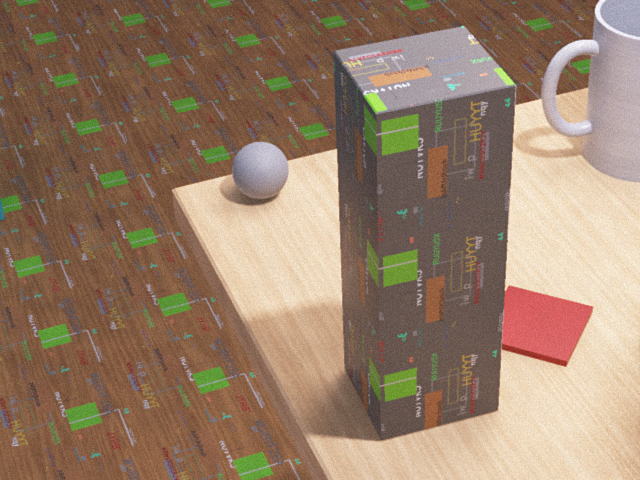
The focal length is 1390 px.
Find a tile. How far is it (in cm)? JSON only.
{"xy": [542, 325], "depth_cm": 85.3}
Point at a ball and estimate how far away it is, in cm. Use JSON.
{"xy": [260, 170], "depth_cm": 95.4}
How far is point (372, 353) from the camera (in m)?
0.761
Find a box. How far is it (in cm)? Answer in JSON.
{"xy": [423, 226], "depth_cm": 70.4}
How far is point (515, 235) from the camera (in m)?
0.936
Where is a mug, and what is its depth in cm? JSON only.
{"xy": [606, 91], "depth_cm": 95.4}
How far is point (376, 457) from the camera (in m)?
0.776
